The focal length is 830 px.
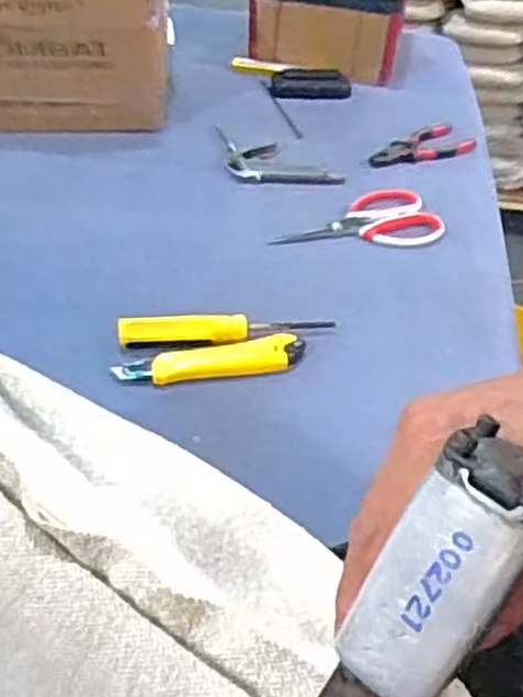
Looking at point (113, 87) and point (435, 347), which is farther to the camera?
point (113, 87)

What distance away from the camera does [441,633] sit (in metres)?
0.26

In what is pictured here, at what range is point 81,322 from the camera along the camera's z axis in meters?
0.78

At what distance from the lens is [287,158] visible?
1.03 meters

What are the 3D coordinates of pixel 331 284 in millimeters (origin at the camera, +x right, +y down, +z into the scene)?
(71, -64, 835)

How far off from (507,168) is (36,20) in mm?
1570

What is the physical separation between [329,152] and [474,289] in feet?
0.99

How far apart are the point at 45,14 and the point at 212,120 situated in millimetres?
241

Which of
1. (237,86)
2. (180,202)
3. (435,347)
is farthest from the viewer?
(237,86)

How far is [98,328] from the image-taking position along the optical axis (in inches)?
30.36

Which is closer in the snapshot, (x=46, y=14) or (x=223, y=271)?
(x=223, y=271)

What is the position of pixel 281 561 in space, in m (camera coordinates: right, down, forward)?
(0.010, 0.106, 0.410)

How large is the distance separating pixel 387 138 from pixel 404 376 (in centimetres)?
43.4

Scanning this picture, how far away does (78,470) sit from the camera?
0.41 meters

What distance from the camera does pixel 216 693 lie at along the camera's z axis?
31.5 cm

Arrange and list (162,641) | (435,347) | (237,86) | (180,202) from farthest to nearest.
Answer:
(237,86), (180,202), (435,347), (162,641)

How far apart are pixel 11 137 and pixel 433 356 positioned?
60.7 centimetres

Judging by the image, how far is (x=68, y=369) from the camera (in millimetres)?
725

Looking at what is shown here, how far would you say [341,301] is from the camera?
2.669 feet

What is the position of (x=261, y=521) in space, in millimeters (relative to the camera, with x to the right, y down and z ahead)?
(0, 89, 427)

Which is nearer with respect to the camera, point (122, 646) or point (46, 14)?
point (122, 646)

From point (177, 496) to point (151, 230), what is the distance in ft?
1.70

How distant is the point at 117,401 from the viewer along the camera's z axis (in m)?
0.70
